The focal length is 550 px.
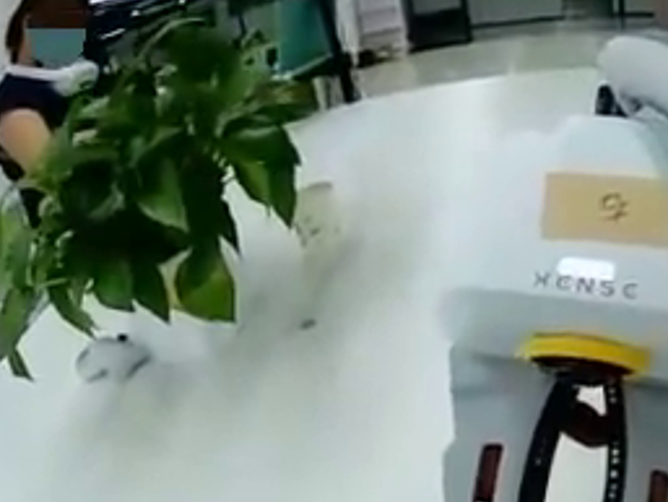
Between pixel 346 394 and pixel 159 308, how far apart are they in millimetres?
189

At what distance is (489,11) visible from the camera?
19.547ft

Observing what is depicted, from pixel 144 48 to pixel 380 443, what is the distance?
1.420ft

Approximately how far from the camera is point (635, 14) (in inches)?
211.09

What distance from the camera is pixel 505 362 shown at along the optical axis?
0.494 ft

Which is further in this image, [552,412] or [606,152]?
[552,412]

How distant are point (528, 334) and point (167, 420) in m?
0.50

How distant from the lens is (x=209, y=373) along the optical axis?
578 mm

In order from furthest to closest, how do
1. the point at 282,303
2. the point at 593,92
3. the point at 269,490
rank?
the point at 593,92 → the point at 282,303 → the point at 269,490

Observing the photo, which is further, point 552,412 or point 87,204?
point 87,204

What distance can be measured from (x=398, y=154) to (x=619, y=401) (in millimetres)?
941

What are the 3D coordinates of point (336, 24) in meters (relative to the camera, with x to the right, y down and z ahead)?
(-0.044, -0.729, 1.687)

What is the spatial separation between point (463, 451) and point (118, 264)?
385 mm

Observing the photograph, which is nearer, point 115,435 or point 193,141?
point 193,141

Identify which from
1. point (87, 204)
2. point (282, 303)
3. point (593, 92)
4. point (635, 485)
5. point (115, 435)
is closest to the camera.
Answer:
point (635, 485)

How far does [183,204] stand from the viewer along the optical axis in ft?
1.36

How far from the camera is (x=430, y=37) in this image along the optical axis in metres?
6.31

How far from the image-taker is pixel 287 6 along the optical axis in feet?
5.28

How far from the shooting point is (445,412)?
405 mm

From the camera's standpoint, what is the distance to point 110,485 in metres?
0.48

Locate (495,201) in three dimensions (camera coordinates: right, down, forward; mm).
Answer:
(31, -10, 106)

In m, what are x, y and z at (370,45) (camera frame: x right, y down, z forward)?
(0.265, -2.492, 6.391)

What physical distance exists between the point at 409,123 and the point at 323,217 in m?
0.63
